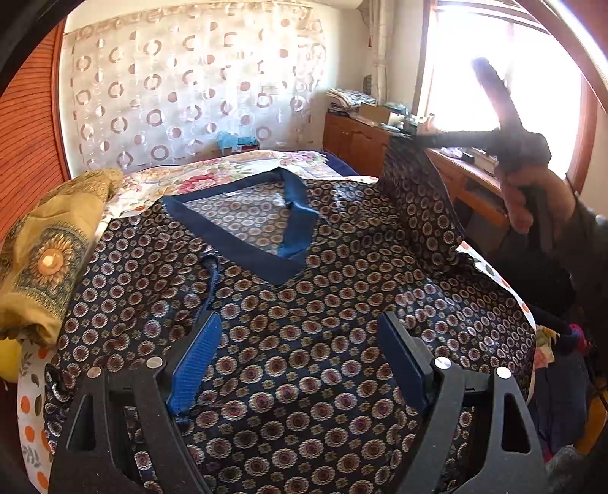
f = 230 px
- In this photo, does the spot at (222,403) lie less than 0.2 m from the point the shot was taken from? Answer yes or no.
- yes
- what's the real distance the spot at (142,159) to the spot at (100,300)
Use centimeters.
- 186.7 cm
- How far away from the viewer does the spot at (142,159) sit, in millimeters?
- 1466 mm
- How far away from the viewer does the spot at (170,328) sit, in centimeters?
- 16.7 cm
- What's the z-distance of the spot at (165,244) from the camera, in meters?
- 0.244 m
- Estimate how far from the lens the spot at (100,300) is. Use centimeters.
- 16.0 cm
